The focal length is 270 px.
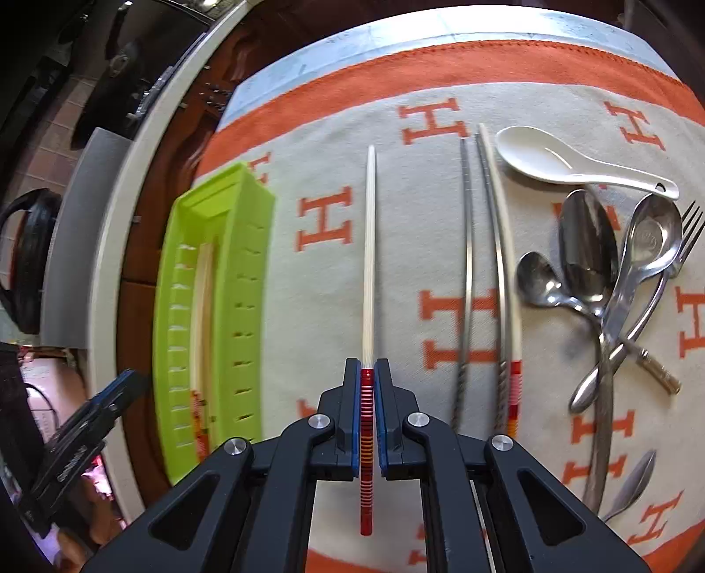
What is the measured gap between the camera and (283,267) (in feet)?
0.635

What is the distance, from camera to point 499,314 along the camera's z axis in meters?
0.130

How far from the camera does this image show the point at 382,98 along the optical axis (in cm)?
17.7

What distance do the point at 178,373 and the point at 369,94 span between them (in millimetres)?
315

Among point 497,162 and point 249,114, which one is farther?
point 249,114

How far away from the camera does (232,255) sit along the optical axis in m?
0.165

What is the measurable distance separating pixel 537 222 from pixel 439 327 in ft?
0.274

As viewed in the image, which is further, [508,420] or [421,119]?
[421,119]

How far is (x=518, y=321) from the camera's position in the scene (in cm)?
12.5

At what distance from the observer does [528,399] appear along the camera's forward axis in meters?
0.118

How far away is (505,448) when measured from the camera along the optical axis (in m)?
0.062

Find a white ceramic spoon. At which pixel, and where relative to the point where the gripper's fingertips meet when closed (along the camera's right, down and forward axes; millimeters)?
[568, 165], offset (121, -119, -18)

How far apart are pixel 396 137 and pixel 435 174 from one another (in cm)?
4.6

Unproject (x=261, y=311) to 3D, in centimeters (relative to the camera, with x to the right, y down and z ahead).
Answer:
(-7.9, 0.7, 19.6)

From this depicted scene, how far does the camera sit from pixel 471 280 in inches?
5.44

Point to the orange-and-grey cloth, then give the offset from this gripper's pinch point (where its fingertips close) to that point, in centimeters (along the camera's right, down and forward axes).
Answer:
[334, 146], offset (-2.5, -16.1, 6.0)

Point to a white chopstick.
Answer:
(370, 246)

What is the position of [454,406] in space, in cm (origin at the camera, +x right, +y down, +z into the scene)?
(4.9, 5.6, 13.3)

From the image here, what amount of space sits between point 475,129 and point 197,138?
1.612 feet

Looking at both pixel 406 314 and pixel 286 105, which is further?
pixel 286 105
